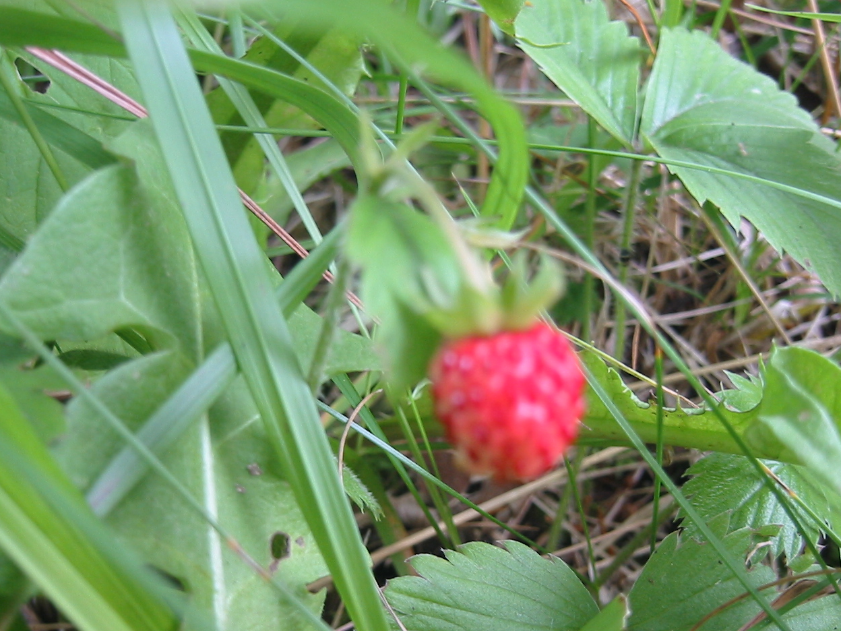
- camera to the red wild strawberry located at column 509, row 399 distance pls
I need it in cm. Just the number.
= 8.0
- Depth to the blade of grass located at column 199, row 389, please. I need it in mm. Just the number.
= 96
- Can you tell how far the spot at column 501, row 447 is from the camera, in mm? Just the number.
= 81
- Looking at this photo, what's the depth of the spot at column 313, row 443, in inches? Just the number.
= 3.7
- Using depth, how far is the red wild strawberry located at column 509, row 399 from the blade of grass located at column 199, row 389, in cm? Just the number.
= 3.3
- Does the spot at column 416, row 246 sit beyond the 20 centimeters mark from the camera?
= No.
